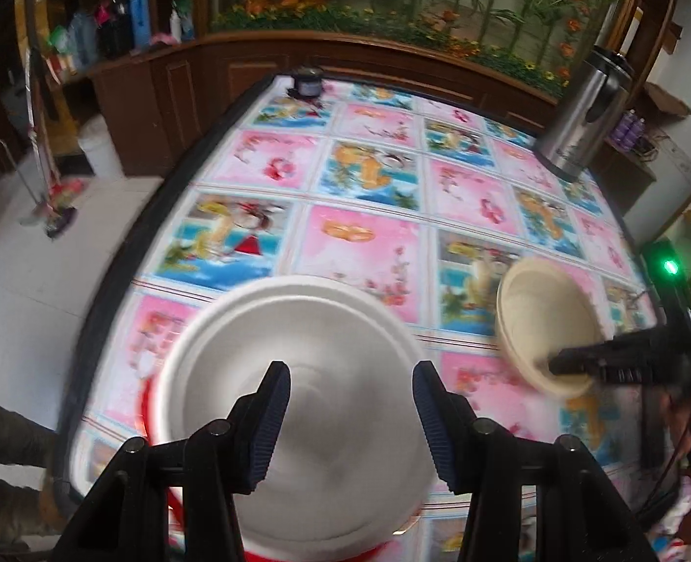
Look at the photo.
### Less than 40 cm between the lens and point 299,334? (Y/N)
Y

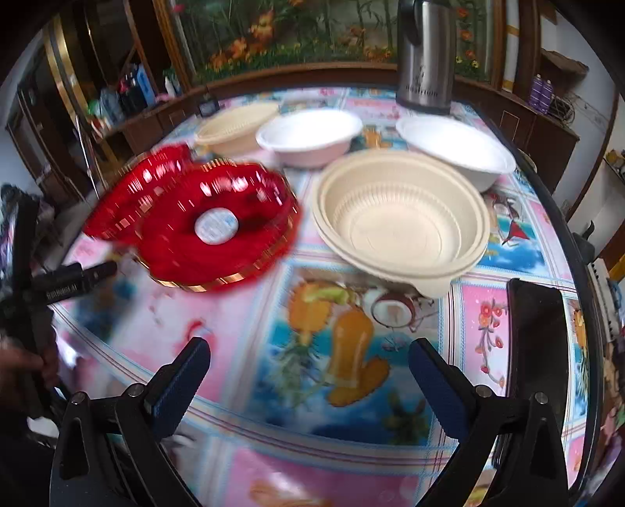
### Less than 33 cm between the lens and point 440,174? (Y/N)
Y

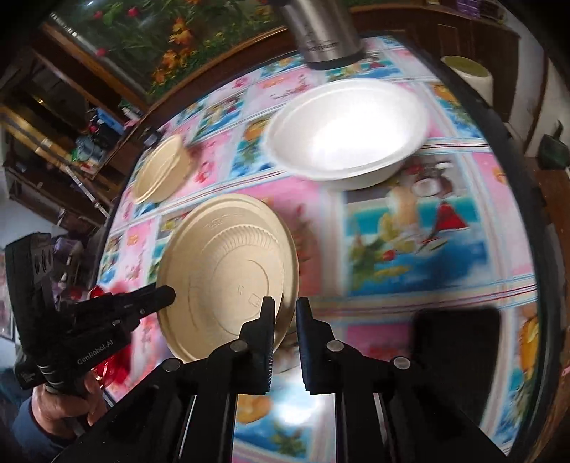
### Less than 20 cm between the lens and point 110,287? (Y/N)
N

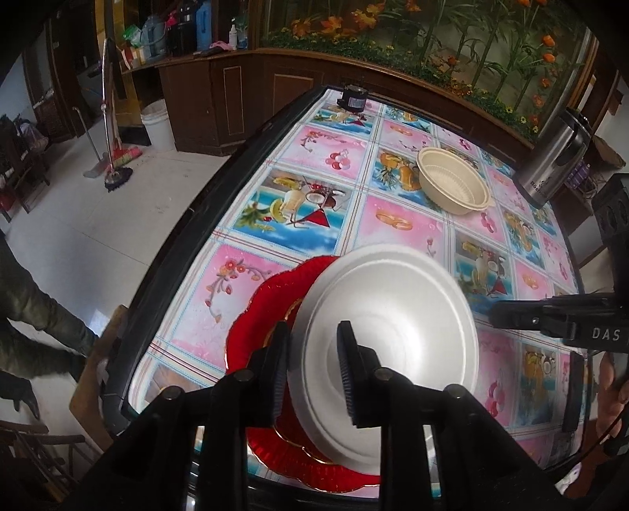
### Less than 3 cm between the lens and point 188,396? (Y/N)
N

